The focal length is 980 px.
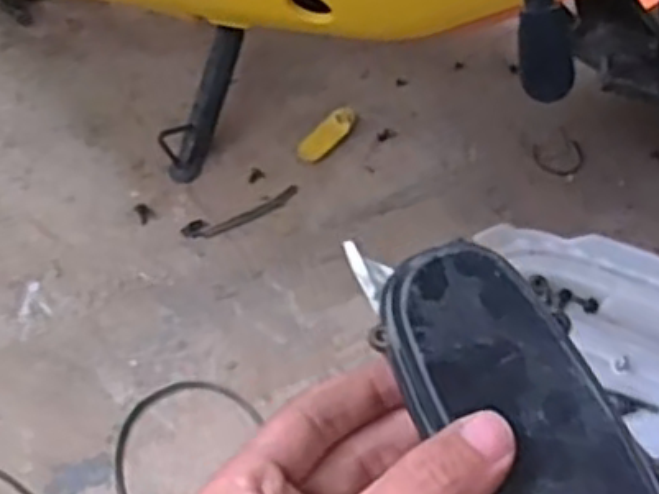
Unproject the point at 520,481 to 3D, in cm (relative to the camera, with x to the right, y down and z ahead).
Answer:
(5.2, 6.4, 27.0)

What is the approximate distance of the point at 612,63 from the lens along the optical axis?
79.2 cm

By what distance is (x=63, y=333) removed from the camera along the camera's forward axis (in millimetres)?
886

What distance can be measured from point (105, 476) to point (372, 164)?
0.390 meters

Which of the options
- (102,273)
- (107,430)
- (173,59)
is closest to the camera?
(107,430)

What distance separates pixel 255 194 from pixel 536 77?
472mm

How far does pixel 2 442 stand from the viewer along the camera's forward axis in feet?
2.714

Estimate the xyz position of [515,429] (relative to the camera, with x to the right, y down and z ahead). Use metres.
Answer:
(0.052, 0.051, 0.276)

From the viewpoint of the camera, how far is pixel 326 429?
0.299 m

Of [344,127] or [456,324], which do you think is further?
[344,127]

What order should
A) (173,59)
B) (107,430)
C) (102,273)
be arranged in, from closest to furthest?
(107,430), (102,273), (173,59)

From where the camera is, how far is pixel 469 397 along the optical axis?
11.09 inches

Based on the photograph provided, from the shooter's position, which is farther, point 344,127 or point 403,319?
point 344,127

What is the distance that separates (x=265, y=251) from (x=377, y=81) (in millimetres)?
240

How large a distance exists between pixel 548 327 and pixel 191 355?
61.1 centimetres

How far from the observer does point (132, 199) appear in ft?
3.172

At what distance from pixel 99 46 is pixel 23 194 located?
0.199 meters

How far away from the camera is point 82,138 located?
1007 millimetres

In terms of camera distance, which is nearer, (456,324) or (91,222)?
(456,324)

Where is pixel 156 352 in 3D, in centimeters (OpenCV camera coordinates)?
(-15.3, 9.3, 87.5)

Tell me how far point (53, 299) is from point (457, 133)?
42.8 centimetres

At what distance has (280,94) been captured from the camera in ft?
3.389

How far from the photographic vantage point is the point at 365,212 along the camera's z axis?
0.955 meters
